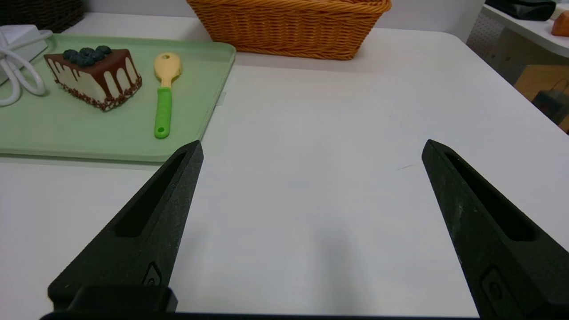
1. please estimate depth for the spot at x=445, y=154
106 millimeters
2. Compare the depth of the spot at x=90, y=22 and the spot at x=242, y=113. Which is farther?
the spot at x=90, y=22
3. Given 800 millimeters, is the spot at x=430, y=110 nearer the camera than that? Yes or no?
yes
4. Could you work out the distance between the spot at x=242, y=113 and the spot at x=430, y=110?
221 millimeters
